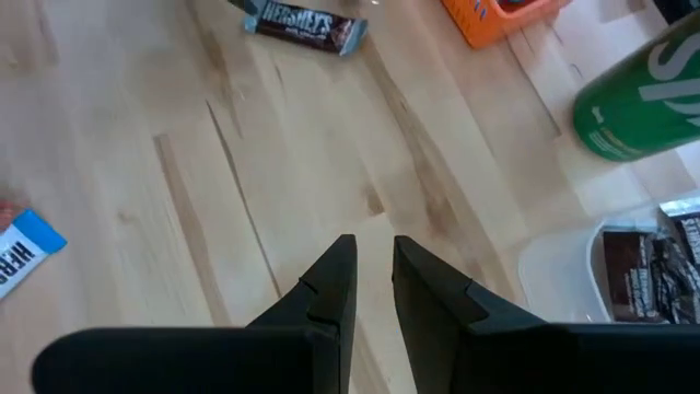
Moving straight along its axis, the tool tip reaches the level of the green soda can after eleven centimetres.
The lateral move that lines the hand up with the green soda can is fifteen centimetres to the right.
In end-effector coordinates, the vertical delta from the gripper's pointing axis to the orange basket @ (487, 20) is eight centimetres up.
